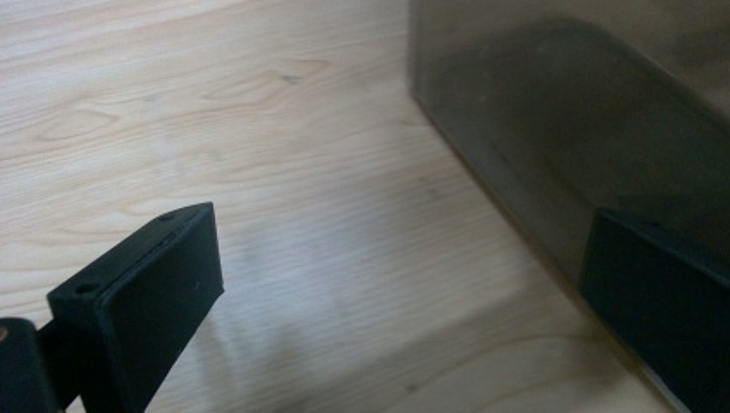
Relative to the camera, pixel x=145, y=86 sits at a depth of 18.0 centimetres.
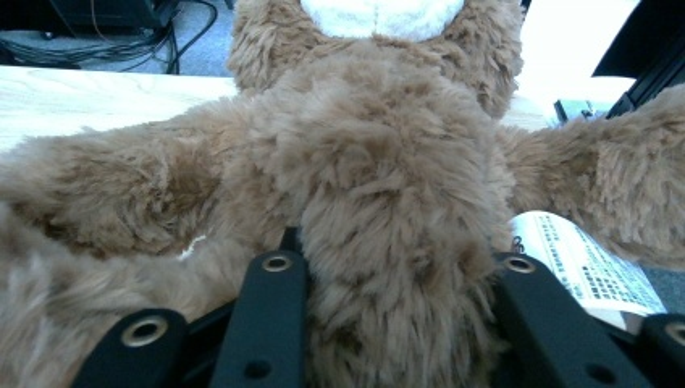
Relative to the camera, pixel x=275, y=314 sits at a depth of 6.1 centimetres.
